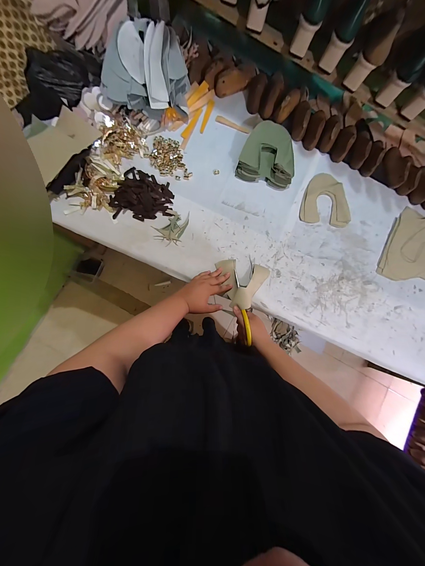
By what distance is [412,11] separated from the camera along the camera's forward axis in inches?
21.99

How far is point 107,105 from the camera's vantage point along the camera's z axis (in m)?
0.561

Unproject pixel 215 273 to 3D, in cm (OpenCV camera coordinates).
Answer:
(0.7, -2.9, 56.2)

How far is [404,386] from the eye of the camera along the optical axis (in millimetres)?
1331

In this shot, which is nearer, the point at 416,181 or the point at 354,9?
the point at 354,9

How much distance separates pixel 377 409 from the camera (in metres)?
1.374

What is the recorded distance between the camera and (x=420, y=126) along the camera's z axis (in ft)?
1.911

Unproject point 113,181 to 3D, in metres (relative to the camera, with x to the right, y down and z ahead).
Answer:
(-0.284, -0.292, 0.562)

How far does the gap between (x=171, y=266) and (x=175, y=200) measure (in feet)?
0.655

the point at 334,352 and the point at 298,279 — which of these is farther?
the point at 334,352

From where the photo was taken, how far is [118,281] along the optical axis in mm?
1290

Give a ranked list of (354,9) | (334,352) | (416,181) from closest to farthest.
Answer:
(354,9)
(416,181)
(334,352)

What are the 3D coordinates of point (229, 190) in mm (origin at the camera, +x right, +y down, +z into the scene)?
(51, -284, 603)

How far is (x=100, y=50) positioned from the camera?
0.509 meters

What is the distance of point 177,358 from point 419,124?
0.935 metres

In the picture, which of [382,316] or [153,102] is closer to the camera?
[153,102]

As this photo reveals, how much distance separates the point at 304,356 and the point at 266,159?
1.249 m

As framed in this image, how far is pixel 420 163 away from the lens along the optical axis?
0.834 m

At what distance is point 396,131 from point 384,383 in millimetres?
1550

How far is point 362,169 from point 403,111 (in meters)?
0.154

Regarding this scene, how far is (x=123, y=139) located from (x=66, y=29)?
24.5cm

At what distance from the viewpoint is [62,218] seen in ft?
1.761

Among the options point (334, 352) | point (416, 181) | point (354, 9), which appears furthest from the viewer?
point (334, 352)
